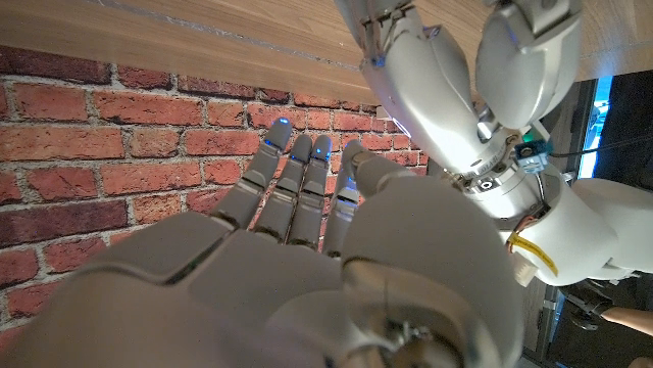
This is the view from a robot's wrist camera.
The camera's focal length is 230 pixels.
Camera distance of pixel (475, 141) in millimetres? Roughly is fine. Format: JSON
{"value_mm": 164}
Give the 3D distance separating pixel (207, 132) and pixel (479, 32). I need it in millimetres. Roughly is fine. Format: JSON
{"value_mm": 587}
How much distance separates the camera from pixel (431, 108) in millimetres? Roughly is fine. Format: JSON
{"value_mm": 151}
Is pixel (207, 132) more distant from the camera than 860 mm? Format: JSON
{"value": false}
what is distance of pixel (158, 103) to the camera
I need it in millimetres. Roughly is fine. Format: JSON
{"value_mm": 512}
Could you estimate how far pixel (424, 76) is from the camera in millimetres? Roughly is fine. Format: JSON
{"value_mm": 143}
